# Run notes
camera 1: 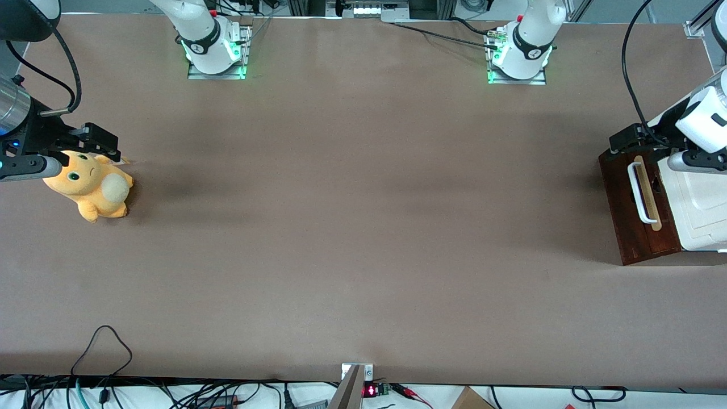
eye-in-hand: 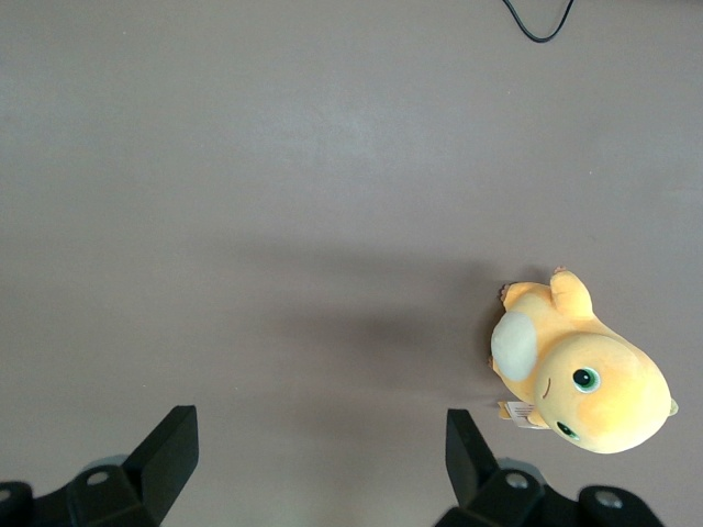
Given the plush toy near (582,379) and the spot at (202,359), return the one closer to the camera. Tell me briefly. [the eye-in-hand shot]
The plush toy near (582,379) is nearer.

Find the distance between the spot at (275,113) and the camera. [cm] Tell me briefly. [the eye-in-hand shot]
The depth is 53.6cm.

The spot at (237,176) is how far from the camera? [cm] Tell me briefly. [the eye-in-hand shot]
Approximately 54.9cm.

